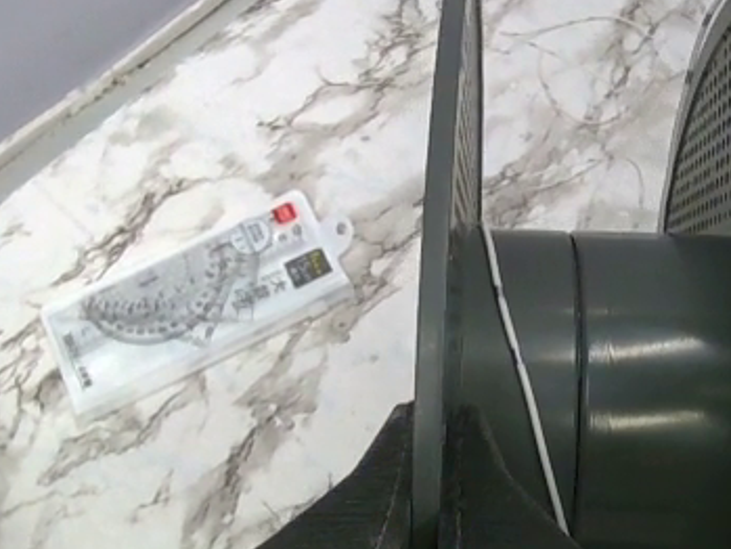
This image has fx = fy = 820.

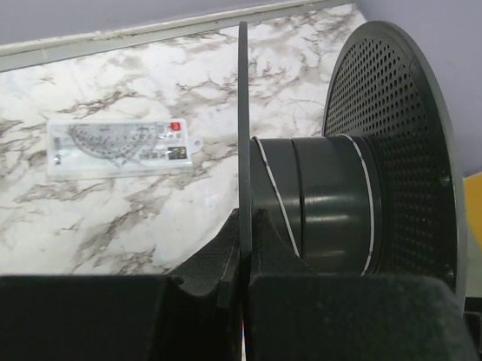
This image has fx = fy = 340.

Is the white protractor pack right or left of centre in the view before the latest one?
left
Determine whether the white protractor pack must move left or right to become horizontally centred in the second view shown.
right
